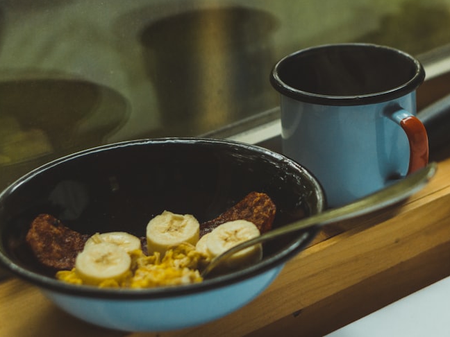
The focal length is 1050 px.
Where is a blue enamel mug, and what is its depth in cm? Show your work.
Position in the image: (351, 116)
Edge pixels: (312, 47), (389, 182)
Apparent size = √((389 - 312)² + (182 - 47)²) = 155 px
Real size ≈ 9.0 cm
Distance from the camera = focal length · real size / apparent size = 1050 · 9.0 / 155 = 61.0 cm
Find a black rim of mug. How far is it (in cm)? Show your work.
Position in the image: (348, 98)
Edge pixels: (269, 79), (425, 75)
Apparent size = √((425 - 269)² + (79 - 75)²) = 156 px
Real size ≈ 8.8 cm
Distance from the camera = focal length · real size / apparent size = 1050 · 8.8 / 156 = 59.2 cm
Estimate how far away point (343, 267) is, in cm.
61.1
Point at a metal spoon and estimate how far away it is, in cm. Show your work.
Position in the image: (339, 212)
Edge pixels: (201, 272), (435, 170)
Apparent size = √((435 - 201)² + (272 - 170)²) = 255 px
Real size ≈ 12.0 cm
Distance from the camera = focal length · real size / apparent size = 1050 · 12.0 / 255 = 49.4 cm
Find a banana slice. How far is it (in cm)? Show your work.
Position in the image: (230, 240)
Edge pixels: (198, 240), (261, 245)
Apparent size = √((261 - 198)² + (245 - 240)²) = 63 px
Real size ≈ 3.2 cm
Distance from the camera = focal length · real size / apparent size = 1050 · 3.2 / 63 = 53.3 cm
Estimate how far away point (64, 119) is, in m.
0.599
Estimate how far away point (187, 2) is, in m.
0.633
